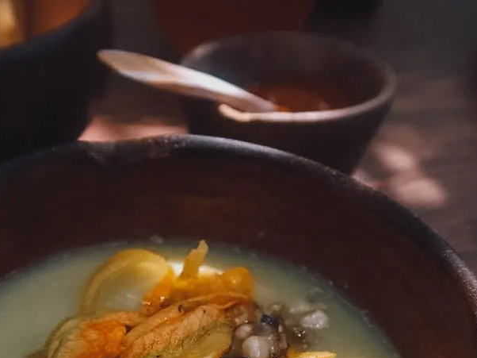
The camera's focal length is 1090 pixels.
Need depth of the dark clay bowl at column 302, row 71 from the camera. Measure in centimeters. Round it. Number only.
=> 41
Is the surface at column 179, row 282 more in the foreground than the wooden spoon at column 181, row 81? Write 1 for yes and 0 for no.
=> 1
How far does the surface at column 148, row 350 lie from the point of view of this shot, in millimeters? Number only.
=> 291
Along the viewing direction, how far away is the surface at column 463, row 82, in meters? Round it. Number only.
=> 0.47
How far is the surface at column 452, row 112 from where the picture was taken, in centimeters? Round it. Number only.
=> 45
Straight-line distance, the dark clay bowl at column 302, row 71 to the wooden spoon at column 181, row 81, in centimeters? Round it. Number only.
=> 7
